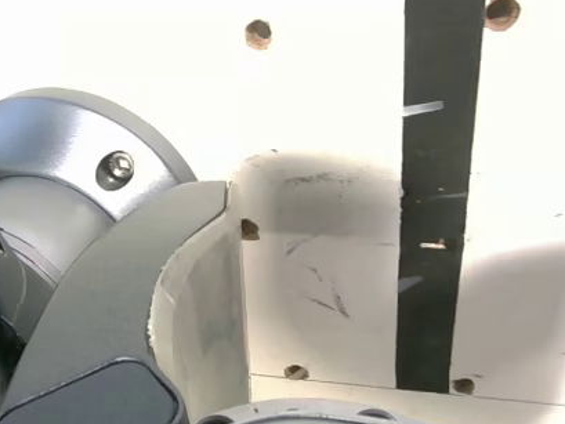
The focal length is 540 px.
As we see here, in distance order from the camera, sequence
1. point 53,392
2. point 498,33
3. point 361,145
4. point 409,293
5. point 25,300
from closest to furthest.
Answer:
1. point 53,392
2. point 25,300
3. point 498,33
4. point 361,145
5. point 409,293

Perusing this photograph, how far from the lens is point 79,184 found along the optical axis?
0.556ft

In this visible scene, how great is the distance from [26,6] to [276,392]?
0.18 metres

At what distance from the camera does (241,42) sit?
0.535 feet

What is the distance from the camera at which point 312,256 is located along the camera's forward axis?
196 mm

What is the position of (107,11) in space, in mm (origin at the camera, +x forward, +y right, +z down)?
(165, -54, -62)

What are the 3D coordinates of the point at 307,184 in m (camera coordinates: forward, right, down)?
(0.183, 0.008, -0.009)

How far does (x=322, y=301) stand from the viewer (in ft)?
0.67

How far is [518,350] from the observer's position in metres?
0.20

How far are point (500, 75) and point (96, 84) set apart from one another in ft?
0.41

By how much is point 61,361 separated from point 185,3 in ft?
0.40

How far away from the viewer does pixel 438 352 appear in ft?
0.68

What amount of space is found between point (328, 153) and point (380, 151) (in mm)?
16

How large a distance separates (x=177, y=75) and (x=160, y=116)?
1.6 cm

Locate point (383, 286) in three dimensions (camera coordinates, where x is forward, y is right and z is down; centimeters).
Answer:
(19.8, 3.6, 2.7)

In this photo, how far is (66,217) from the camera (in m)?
0.16

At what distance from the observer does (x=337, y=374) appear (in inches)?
8.79

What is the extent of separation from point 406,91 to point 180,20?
7.1 centimetres

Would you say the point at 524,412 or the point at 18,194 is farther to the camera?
the point at 524,412

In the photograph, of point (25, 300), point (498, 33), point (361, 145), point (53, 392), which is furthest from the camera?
point (361, 145)

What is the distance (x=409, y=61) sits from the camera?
158 millimetres

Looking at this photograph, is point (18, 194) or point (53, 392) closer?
point (53, 392)

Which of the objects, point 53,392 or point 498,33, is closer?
point 53,392
